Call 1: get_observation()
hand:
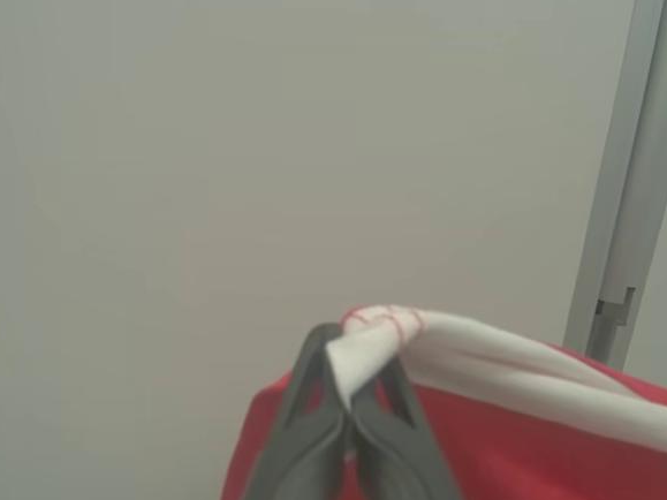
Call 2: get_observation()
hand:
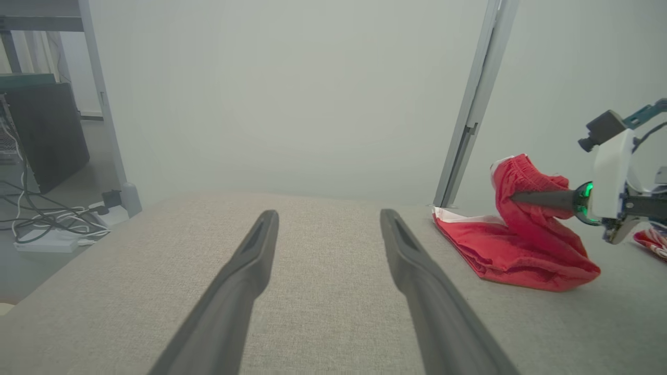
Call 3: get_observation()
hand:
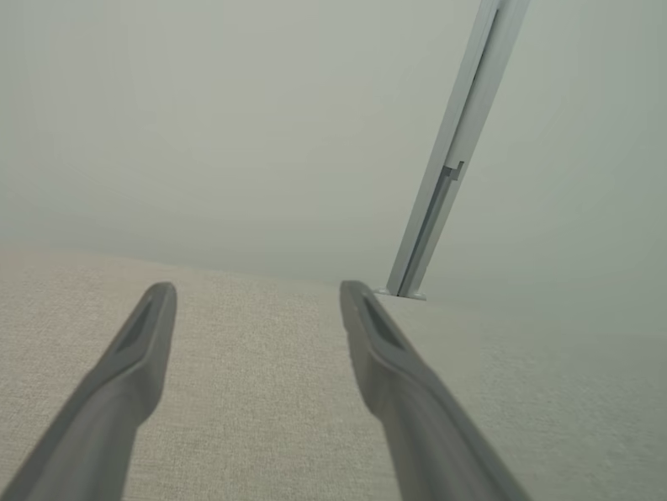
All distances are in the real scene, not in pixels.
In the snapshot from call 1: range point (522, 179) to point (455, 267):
7.4 cm
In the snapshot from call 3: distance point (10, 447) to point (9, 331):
11.1 cm
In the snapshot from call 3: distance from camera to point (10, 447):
19.6 cm
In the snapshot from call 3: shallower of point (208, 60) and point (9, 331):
point (9, 331)
